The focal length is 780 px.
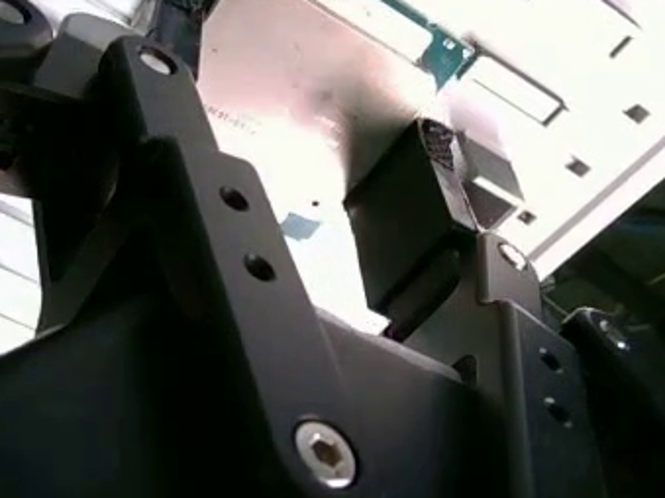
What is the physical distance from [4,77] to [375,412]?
6.4cm

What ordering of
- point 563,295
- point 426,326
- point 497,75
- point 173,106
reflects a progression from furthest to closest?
point 563,295, point 497,75, point 426,326, point 173,106

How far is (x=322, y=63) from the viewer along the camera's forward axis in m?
0.15

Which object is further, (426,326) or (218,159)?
(426,326)

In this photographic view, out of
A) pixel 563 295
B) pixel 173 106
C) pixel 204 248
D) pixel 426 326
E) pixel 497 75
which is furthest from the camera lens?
pixel 563 295

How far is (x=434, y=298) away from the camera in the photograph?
0.13 m

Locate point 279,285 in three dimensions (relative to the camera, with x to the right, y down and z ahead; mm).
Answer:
(-6, 4, 84)

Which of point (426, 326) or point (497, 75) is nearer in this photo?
point (426, 326)

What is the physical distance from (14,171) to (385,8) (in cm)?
7.8

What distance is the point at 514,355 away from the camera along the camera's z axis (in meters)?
0.10

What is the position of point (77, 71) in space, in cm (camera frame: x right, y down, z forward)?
(-3.7, -2.6, 11.1)

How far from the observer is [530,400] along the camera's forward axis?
9.7 cm

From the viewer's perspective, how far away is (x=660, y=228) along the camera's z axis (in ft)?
5.04

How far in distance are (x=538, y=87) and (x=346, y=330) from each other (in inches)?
13.15

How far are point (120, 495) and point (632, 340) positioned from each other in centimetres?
9.7

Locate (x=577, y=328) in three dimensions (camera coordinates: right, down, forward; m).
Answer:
(0.039, 0.013, 0.131)

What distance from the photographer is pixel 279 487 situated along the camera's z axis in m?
0.07

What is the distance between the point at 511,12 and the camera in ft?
1.23

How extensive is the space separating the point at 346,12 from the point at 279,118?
2.3cm

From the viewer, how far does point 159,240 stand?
0.09 m

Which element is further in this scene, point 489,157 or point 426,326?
point 489,157

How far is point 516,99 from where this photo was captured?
1.324 feet
